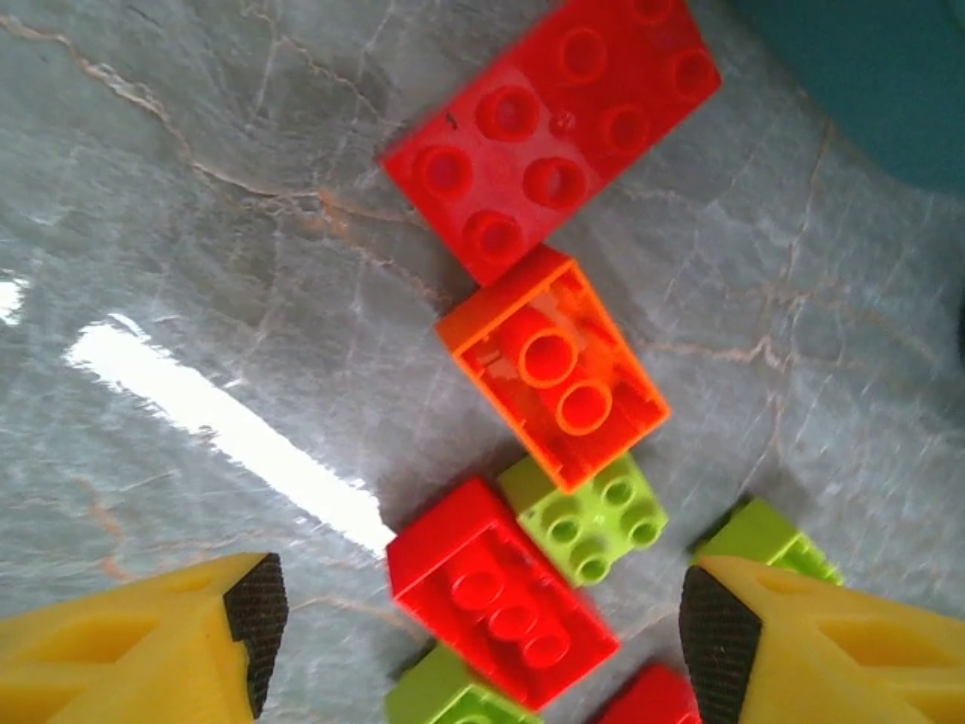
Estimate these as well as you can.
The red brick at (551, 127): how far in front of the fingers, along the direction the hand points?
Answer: 5.2 cm
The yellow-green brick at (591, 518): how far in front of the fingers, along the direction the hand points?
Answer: 4.9 cm
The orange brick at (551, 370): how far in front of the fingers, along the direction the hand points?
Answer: 4.7 cm
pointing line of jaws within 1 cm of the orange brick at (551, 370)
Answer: Nope
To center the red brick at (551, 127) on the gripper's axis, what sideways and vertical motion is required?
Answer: 1.2 cm to the right and 6.3 cm up
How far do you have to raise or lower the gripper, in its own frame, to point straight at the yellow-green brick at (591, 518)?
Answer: 2.8 cm down
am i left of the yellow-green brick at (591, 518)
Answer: Yep
